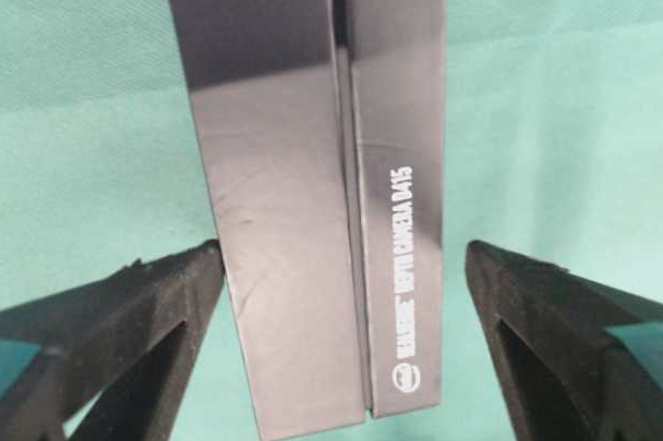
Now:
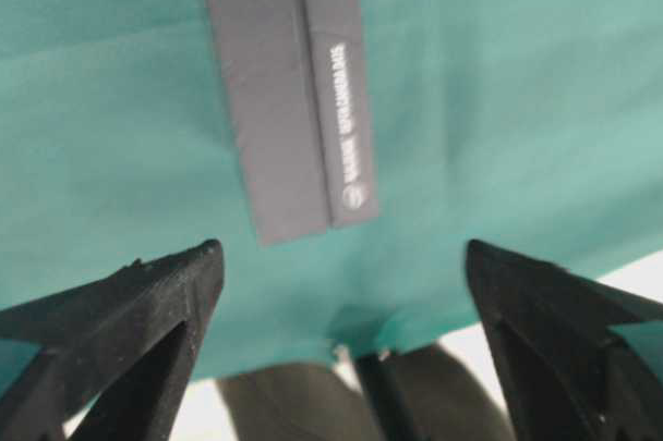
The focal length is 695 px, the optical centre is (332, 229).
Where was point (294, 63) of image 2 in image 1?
[324, 192]
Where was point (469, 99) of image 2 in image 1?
[574, 201]
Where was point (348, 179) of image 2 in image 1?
[398, 357]
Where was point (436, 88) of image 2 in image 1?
[531, 185]
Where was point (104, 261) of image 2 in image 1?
hidden
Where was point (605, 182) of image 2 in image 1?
out of view
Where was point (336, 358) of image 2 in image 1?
out of view
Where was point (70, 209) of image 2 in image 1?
hidden
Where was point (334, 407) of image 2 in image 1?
out of view
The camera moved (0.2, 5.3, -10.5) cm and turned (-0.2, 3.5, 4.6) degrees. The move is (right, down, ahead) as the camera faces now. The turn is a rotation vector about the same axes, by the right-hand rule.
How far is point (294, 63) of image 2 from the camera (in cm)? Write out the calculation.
Match in image 1: (324, 192)
Lens distortion: small
Corrected for the turn = (324, 192) rotated by (0.2, -3.5, -4.6) degrees = (278, 192)
Disparity in y = 192 - 63 = 129 px
Pixels from centre = 192 - 229 = -37 px
Depth = (focal length * move down - pixels from centre * move ahead) / disparity = (695 * 5.3 - (-37) * (-10.5)) / 129 = (3683.5 - 388.5) / 129 = 3295 / 129 = 25.5 cm
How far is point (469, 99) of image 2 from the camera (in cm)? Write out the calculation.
Match in image 1: (574, 201)
Lens distortion: small
Corrected for the turn = (574, 201) rotated by (0.2, -3.5, -4.6) degrees = (524, 182)
Disparity in y = 182 - 99 = 83 px
Pixels from centre = 182 - 229 = -47 px
Depth = (focal length * move down - pixels from centre * move ahead) / disparity = (695 * 5.3 - (-47) * (-10.5)) / 83 = (3683.5 - 493.5) / 83 = 3190 / 83 = 38.4 cm
